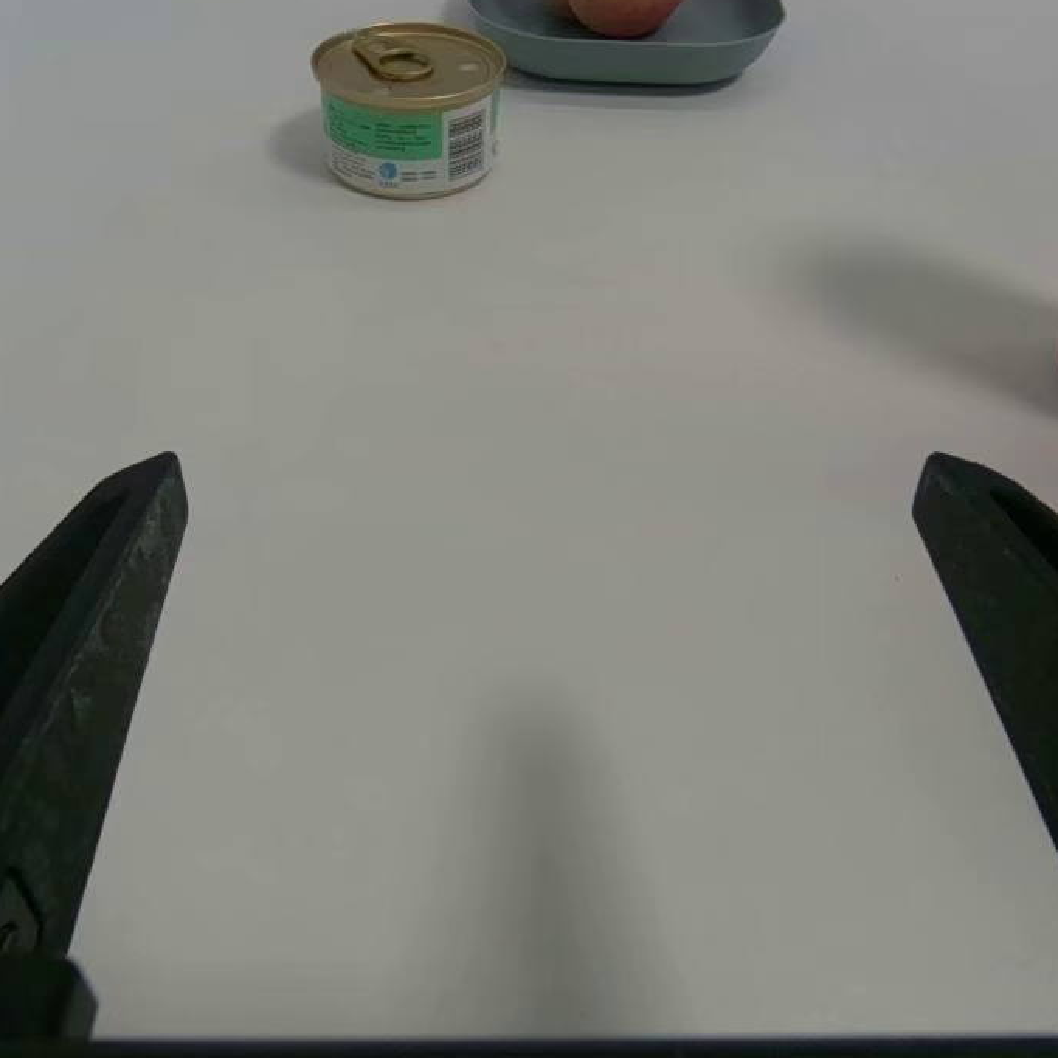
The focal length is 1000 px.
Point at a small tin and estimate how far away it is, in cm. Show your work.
Location: (410, 109)
Edges: (323, 116), (497, 106)
Apparent size = √((497 - 323)² + (116 - 106)²) = 174 px
Actual size ≈ 5.8 cm
Depth = focal length · actual size / apparent size = 1000 · 5.8 / 174 = 33.3 cm
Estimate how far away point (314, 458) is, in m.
0.256
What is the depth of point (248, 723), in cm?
20.1
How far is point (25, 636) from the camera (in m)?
0.092
